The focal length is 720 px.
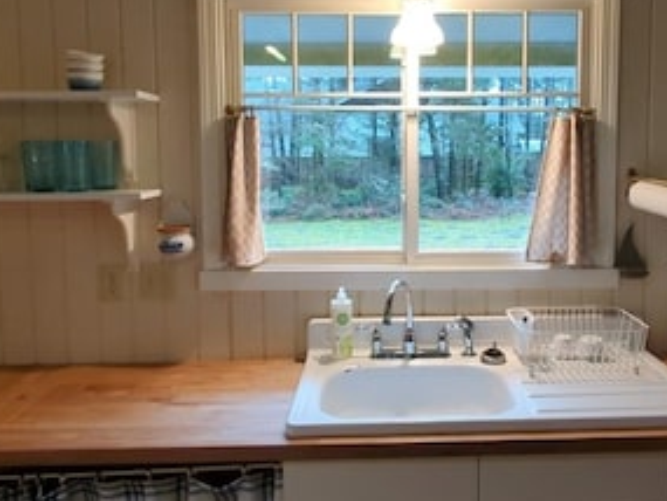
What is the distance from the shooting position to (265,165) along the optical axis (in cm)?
224

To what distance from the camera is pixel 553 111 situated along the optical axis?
209cm

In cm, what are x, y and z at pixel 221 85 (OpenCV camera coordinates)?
(-32, -49, 214)

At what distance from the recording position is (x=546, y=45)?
2.10 metres

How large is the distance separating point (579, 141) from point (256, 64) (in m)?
0.99

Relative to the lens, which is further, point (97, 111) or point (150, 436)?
point (97, 111)

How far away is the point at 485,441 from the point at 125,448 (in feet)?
2.59

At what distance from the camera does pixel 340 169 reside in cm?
222

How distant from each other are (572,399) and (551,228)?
57cm

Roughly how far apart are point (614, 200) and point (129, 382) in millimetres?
1498

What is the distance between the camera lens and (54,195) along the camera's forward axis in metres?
1.99

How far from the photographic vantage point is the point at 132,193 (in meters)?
2.04

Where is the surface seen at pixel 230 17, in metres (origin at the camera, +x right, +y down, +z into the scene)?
(-0.29, -0.69, 2.14)

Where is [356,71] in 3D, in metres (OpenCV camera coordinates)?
(0.08, -0.55, 2.15)

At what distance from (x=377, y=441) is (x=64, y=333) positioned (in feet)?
3.71

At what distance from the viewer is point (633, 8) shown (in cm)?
201

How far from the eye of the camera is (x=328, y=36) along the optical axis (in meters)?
2.15

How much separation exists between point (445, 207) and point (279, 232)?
20.6 inches

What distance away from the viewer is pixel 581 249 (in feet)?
6.77

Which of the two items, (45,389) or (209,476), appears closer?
(209,476)

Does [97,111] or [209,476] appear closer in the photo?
[209,476]
